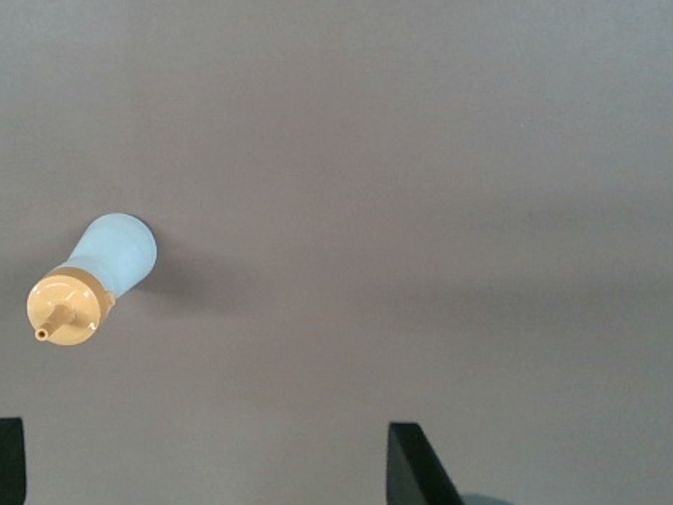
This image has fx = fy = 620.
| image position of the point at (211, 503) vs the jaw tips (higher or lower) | Lower |
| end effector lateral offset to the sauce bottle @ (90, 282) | Left by 0.100 meters |
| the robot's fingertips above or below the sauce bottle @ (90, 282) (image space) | Below |
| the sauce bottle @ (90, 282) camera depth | 0.434 meters |
